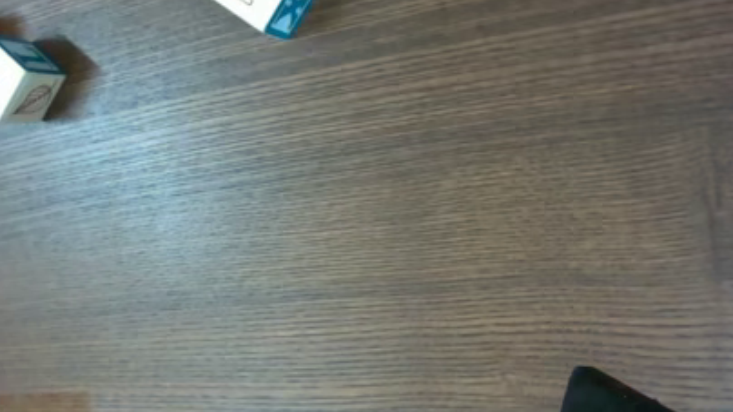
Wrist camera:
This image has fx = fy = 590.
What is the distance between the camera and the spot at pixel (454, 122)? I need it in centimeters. 24.3 centimeters, roughly.
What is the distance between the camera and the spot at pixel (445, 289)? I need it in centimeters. 25.4 centimeters, roughly.
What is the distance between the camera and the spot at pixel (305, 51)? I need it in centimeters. 25.1 centimeters, roughly.
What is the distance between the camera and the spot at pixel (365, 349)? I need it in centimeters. 26.5 centimeters, roughly.
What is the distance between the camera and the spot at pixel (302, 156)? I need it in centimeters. 25.8 centimeters, roughly.
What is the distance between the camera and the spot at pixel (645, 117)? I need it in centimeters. 23.1 centimeters, roughly.
